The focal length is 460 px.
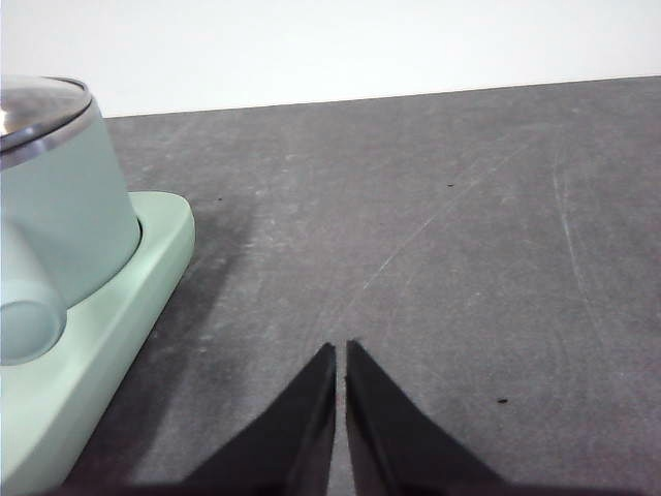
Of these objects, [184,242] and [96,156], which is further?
[184,242]

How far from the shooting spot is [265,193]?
463mm

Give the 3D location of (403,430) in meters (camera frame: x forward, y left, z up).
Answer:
(0.079, -0.011, -0.031)

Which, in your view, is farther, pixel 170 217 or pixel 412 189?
pixel 412 189

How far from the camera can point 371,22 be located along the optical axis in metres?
0.629

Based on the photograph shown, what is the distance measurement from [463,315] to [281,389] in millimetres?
122

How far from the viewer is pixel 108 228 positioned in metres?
0.267

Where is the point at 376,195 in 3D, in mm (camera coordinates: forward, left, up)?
(440, -36, 48)

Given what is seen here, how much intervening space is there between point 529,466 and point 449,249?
6.86 inches

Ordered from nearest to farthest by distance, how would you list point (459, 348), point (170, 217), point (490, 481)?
point (490, 481) → point (459, 348) → point (170, 217)

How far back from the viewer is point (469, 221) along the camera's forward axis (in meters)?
0.387

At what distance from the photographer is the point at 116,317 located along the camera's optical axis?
242 mm

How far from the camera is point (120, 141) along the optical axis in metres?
0.630

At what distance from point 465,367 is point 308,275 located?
134mm

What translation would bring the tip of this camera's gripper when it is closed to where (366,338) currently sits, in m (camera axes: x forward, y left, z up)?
(0.166, -0.016, -0.027)

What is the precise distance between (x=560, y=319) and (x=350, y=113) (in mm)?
438

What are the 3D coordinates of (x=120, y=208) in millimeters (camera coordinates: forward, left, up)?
(278, 130, 23)

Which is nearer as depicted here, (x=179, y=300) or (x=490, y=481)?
(x=490, y=481)

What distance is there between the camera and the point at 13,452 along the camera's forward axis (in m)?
0.179

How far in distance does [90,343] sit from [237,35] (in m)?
0.548

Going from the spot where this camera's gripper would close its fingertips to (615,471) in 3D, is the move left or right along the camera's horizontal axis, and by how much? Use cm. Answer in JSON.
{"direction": "right", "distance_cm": 12.2}

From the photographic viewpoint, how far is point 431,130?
56.3 centimetres

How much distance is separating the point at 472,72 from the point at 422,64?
0.231ft

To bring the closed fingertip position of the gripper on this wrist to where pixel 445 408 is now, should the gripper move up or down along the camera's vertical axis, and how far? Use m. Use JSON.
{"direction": "down", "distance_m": 0.055}

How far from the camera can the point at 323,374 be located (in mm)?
101

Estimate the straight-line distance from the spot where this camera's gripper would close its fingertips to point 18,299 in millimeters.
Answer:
112

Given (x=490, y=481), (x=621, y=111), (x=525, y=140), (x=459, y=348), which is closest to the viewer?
(x=490, y=481)
